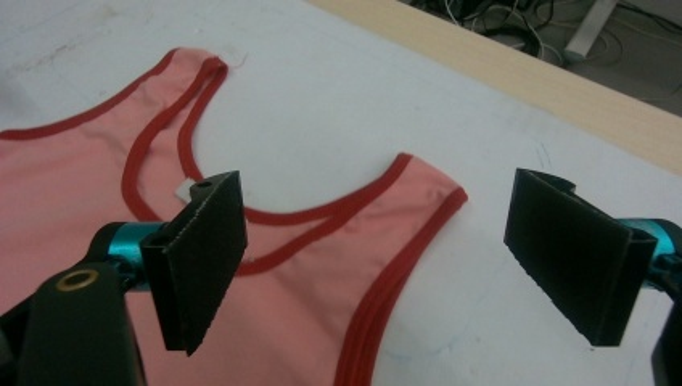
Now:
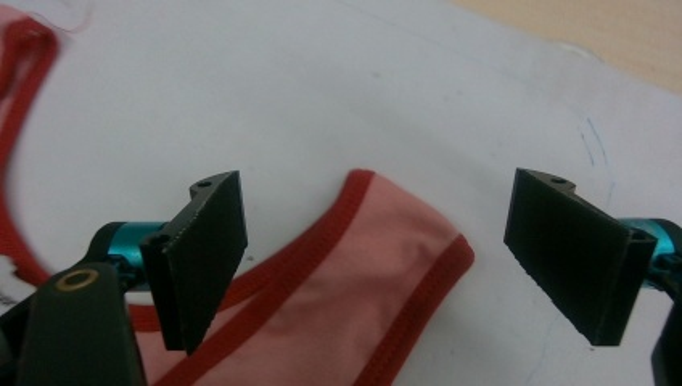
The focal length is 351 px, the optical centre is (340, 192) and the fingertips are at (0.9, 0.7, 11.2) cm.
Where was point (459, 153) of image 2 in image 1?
[464, 153]
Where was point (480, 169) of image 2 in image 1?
[475, 162]
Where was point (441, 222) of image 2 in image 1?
[451, 182]
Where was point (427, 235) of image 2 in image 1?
[442, 187]
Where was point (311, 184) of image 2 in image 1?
[373, 158]
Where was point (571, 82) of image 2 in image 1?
[534, 124]
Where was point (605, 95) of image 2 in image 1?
[553, 132]
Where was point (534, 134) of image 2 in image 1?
[509, 149]
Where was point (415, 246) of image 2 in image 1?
[435, 191]
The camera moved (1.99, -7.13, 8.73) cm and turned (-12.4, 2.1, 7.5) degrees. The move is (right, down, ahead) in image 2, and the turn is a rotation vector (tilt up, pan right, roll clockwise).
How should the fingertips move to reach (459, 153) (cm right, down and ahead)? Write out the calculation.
In image 1: (464, 153)
Lens distortion: small
Corrected for the turn = (464, 153) rotated by (12.4, -2.1, -7.5) degrees = (444, 58)
Shift in y = 58 - 153 = -95 px
Pixels from centre = 58 - 192 = -134 px
Depth = (focal length × move down - pixels from centre × move ahead) / shift = (351 × (-7.13) - (-134) × 8.73) / (-95) = (-2502.63 - (-1169.82)) / (-95) = -1332.81 / (-95) = 14.0 cm
Right of the camera = (x - centre x) × depth / focal length = (459 - 340) × 14.0 / 351 = 4.7 cm
Down from the camera = (y - centre y) × depth / focal length = (153 - 192) × 14.0 / 351 = -1.6 cm
From the fingertips = (right, down, depth) - fingertips = (4.7, -1.6, 14.0) - (0.9, 0.7, 11.2) = (3.8, -2.3, 2.8) cm
Between the fingers? no
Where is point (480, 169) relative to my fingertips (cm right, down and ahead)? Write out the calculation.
In image 1: (475, 162)
Lens distortion: small
Corrected for the turn = (475, 162) rotated by (12.4, -2.1, -7.5) degrees = (456, 66)
Shift in y = 66 - 169 = -103 px
Pixels from centre = 66 - 192 = -126 px
Depth = (focal length × move down - pixels from centre × move ahead) / shift = (351 × (-7.13) - (-126) × 8.73) / (-103) = (-2502.63 - (-1099.98)) / (-103) = -1402.65 / (-103) = 13.6 cm
Right of the camera = (x - centre x) × depth / focal length = (480 - 340) × 13.6 / 351 = 5.4 cm
Down from the camera = (y - centre y) × depth / focal length = (169 - 192) × 13.6 / 351 = -0.9 cm
From the fingertips = (right, down, depth) - fingertips = (5.4, -0.9, 13.6) - (0.9, 0.7, 11.2) = (4.5, -1.6, 2.4) cm
Between the fingers? no
